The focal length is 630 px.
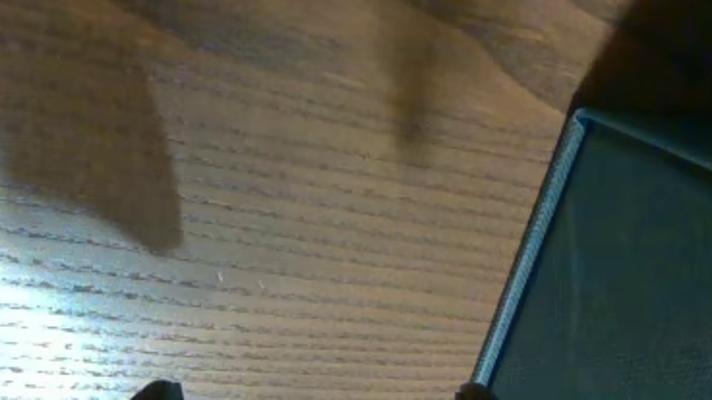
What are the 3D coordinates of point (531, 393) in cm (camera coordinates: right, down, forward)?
(3.9, 4.4, 14.6)

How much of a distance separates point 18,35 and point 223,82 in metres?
0.031

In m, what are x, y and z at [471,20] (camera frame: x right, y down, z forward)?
(0.021, -0.033, 0.115)

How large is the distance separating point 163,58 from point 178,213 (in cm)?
2.7

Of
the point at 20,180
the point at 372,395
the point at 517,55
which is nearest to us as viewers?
the point at 20,180

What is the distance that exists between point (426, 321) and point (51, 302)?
80 mm

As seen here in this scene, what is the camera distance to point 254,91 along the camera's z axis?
0.104 metres

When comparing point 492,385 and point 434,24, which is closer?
point 434,24

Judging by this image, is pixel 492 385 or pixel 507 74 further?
pixel 492 385

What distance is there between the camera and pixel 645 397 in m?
0.119

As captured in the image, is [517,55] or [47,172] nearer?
[47,172]

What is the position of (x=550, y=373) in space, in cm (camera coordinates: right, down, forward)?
(4.2, 3.8, 14.0)

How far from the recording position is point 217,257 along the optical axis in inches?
4.53

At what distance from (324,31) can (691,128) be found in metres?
0.082

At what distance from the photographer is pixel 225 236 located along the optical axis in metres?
0.114

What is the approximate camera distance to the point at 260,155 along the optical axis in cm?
10.9

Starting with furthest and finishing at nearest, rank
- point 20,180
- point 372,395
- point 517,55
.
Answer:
1. point 372,395
2. point 517,55
3. point 20,180

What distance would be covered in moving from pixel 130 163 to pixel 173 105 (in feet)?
0.039

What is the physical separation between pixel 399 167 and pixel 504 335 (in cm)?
5.7

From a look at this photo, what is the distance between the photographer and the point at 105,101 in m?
0.094

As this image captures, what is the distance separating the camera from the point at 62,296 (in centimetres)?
10.6

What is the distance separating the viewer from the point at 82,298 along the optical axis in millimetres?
108

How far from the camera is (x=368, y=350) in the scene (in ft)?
0.464
